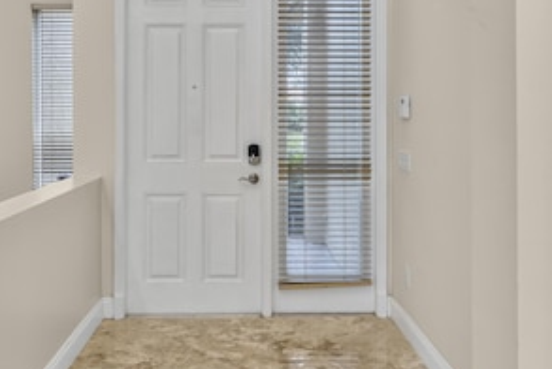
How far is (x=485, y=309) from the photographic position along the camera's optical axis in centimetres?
222

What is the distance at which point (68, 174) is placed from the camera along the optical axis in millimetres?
4958

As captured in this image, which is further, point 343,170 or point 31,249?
point 343,170

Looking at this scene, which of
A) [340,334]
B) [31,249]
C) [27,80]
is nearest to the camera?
[31,249]

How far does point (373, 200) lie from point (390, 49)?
3.03 ft

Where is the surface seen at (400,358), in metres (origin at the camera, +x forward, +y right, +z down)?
(3.36, 0.63, 0.88)

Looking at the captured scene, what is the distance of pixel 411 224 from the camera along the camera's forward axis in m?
3.51

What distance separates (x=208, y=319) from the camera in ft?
12.9

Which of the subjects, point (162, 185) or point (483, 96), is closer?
point (483, 96)

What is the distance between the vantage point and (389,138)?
381 centimetres

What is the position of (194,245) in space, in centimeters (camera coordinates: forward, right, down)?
(391, -51, 37)

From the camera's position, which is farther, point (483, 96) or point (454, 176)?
point (454, 176)

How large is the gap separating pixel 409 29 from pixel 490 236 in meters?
1.64

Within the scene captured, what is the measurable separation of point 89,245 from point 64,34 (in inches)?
82.9

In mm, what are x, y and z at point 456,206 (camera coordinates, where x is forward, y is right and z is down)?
(2806, 792, 85)

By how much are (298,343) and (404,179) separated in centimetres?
108

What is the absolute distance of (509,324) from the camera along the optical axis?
2.05 metres

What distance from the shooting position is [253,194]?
3883 mm

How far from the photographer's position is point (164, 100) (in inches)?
149

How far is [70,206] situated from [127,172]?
2.27 ft

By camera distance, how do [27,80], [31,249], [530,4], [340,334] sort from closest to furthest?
[530,4] < [31,249] < [340,334] < [27,80]

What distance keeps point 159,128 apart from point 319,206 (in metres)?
1.10

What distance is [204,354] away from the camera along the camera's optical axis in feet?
11.1
